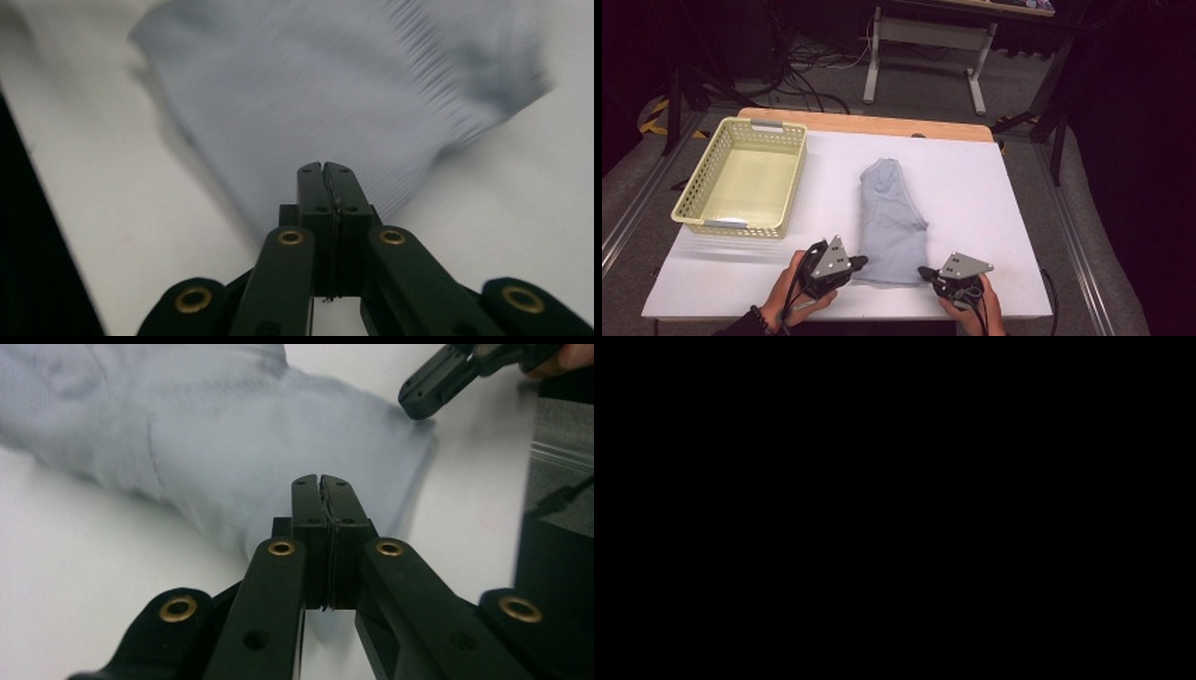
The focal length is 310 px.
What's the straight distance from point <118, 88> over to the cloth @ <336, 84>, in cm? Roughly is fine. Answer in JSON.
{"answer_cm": 13}
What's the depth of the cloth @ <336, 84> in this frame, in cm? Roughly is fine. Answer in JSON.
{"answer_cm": 17}
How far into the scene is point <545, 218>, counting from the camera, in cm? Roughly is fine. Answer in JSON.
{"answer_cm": 14}
